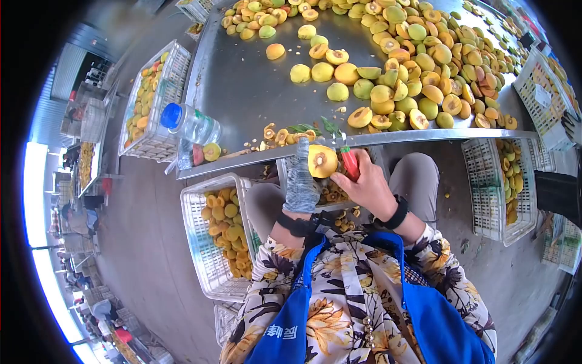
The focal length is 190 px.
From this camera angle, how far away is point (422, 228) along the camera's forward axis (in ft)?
0.908

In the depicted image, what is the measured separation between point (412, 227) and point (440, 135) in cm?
26.3

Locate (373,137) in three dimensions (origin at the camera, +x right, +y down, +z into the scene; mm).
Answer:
(147, -115, 395)

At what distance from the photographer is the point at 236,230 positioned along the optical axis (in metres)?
0.782

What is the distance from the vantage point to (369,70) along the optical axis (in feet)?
1.308

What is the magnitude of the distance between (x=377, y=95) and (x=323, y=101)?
0.150 meters

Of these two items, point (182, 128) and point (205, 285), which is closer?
point (182, 128)

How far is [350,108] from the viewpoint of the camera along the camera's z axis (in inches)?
18.19

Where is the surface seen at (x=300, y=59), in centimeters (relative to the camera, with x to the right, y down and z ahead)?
(-2.5, -41.8, 50.3)

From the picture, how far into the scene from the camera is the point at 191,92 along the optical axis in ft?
1.789

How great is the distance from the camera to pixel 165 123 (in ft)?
1.094

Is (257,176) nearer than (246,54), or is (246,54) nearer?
(246,54)

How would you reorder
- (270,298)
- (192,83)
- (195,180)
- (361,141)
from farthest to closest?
(195,180) → (192,83) → (361,141) → (270,298)

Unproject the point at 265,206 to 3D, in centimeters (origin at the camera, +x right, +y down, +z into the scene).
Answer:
(-10.0, 4.2, 42.8)

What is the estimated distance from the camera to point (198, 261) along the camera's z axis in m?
0.693

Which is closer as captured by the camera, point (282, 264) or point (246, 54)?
point (282, 264)

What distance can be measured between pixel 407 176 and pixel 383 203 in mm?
163

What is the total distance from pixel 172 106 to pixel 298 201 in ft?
1.264

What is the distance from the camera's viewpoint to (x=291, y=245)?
33.0cm

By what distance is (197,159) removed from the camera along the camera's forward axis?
49.1 centimetres

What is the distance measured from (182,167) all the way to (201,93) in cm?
31.0

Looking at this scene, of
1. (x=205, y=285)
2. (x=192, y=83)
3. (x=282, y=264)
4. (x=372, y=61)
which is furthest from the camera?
(x=205, y=285)

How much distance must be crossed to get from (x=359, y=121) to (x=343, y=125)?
6.3cm
